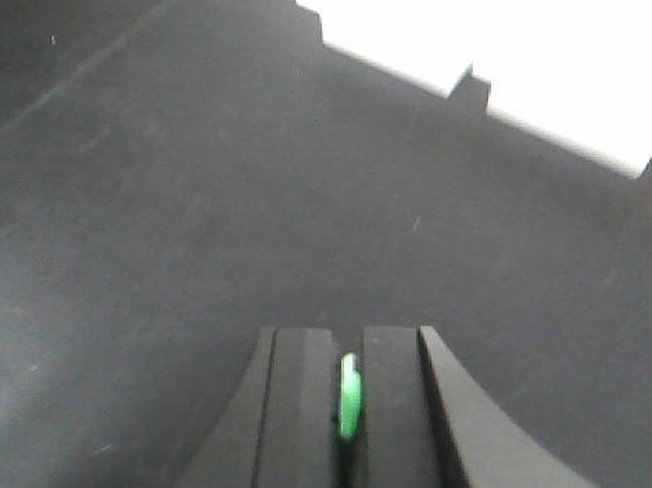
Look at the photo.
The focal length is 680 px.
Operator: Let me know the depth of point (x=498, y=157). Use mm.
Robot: 535mm
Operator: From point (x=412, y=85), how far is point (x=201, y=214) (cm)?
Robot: 21.6cm
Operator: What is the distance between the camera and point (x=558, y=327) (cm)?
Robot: 45.0cm
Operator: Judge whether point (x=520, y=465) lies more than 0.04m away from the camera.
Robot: yes
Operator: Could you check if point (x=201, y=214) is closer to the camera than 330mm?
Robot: no
